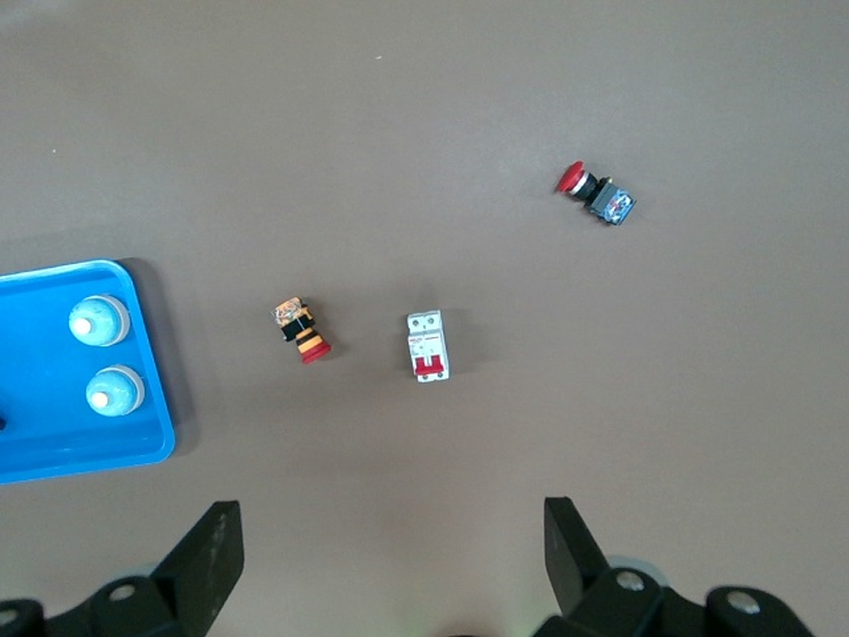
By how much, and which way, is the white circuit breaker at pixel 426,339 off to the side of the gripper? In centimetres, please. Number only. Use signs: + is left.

-1.4

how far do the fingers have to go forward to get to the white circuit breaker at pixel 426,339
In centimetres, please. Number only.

40.0

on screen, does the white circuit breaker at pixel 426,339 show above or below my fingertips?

above

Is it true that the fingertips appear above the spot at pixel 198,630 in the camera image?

yes

